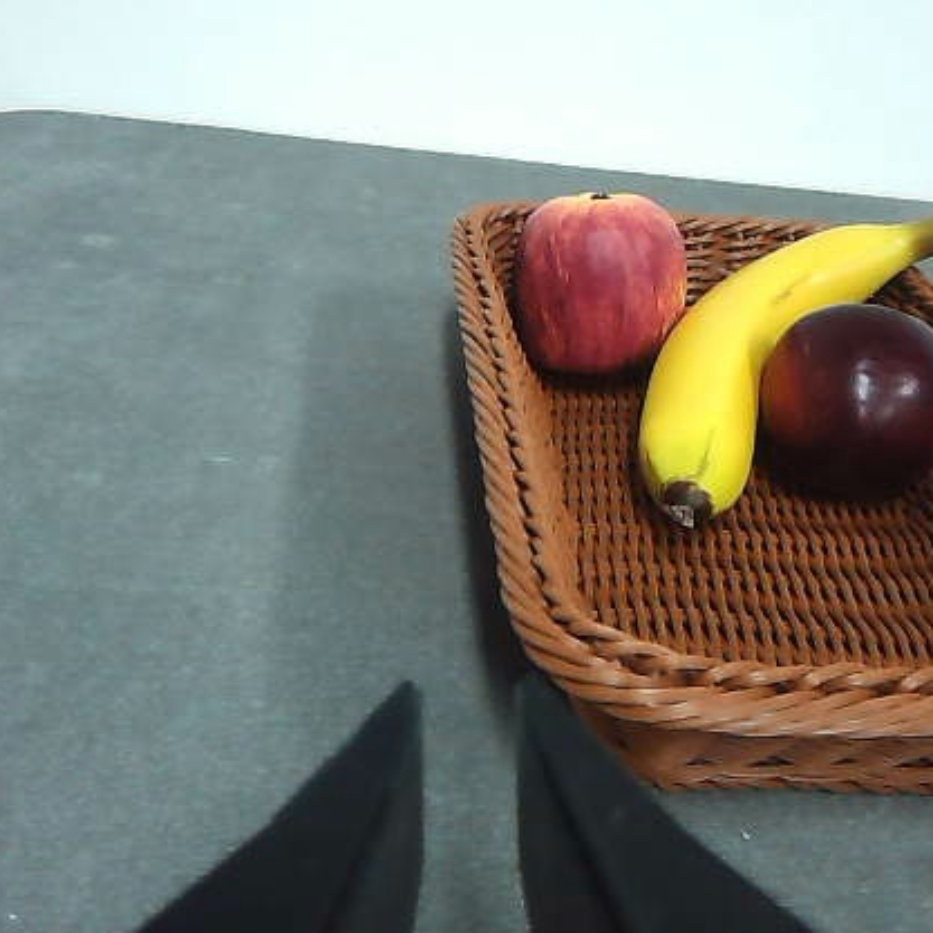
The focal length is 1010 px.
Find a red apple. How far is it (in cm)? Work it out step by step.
Pixel: (600, 278)
Opposite edges: (600, 195), (600, 374)
Size in the image = 374 − 195 = 179 px
Real size ≈ 6.9 cm
Distance from the camera = focal length × real size / size in the image = 1010 × 6.9 / 179 = 38.9 cm
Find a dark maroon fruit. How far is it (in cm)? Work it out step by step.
Pixel: (858, 392)
Opposite edges: (858, 305), (858, 497)
Size in the image = 497 − 305 = 192 px
Real size ≈ 6.7 cm
Distance from the camera = focal length × real size / size in the image = 1010 × 6.7 / 192 = 35.2 cm
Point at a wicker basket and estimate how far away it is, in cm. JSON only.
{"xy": [813, 602], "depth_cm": 31.5}
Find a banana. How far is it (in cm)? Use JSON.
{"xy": [757, 341], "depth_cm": 37.2}
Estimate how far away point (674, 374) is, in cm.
35.4
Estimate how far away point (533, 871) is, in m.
0.110
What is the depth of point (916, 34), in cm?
67.3
